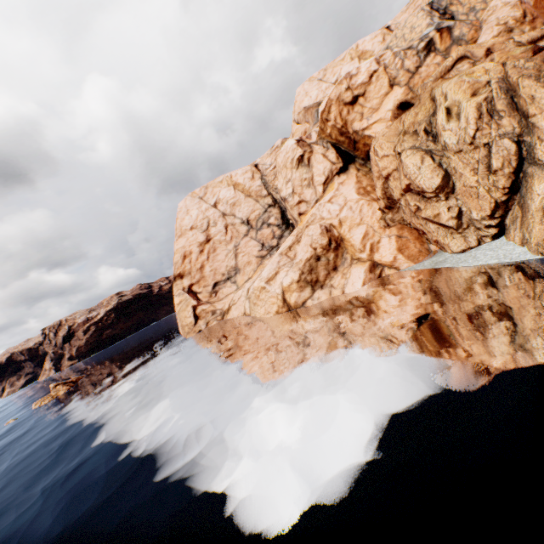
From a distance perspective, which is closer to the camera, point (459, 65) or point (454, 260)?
point (454, 260)

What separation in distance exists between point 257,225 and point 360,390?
1871 inches

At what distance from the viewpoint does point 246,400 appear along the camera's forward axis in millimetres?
18344

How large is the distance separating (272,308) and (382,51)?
42.1 meters

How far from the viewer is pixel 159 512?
41.1ft

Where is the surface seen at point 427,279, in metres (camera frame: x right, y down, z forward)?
(13.61, 0.63, 23.73)

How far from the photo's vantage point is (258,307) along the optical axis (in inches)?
1505

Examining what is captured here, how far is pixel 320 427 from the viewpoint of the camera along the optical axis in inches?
508

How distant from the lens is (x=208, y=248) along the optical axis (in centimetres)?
5969

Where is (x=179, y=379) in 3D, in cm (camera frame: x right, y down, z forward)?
(-967, 1128, 2853)

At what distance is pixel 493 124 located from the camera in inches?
797

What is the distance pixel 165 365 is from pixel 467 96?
4275cm

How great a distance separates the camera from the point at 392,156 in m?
27.3

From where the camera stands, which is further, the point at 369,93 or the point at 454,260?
the point at 369,93

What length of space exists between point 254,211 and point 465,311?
155 feet

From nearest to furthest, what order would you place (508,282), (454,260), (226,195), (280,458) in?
(280,458) → (508,282) → (454,260) → (226,195)

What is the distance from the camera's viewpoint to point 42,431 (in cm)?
3362

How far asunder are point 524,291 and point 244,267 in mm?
45283

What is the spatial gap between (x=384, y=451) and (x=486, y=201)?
67.7 ft

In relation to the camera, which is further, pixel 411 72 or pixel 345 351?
pixel 411 72

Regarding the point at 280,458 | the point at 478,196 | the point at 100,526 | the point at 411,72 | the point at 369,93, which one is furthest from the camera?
the point at 369,93

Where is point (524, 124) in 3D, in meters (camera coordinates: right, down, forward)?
(18.11, -10.56, 19.48)

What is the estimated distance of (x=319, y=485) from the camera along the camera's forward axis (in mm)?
10180
